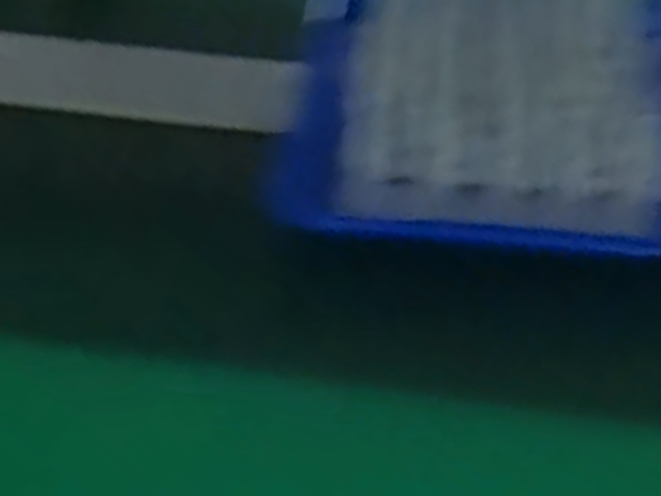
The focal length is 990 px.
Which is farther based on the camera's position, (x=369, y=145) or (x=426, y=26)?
(x=426, y=26)

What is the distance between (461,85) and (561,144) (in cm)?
9.3

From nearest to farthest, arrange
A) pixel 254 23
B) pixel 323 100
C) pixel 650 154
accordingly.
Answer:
pixel 650 154
pixel 323 100
pixel 254 23

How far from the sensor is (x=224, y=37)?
1617 mm

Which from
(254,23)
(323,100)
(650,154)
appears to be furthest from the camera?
(254,23)

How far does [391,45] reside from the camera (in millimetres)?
656

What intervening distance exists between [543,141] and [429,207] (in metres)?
0.077

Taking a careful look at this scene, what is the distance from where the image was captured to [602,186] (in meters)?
0.575

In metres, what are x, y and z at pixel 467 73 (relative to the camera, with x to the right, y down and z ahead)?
(0.089, -0.113, 0.644)

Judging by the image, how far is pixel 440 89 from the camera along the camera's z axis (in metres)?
0.633

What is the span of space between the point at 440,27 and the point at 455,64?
0.117 feet

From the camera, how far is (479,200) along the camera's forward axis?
58.0 centimetres

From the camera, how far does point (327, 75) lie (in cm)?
63.9

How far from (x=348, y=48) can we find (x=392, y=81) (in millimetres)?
48

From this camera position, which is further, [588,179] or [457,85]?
[457,85]

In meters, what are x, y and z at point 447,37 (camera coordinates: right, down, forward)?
(0.079, -0.141, 0.666)

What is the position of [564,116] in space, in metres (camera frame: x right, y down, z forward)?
(0.136, -0.077, 0.576)

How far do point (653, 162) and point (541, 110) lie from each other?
7.1 centimetres

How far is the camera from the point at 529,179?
1.883 feet

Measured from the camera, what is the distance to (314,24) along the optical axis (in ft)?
2.435

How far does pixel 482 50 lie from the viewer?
65.7 cm
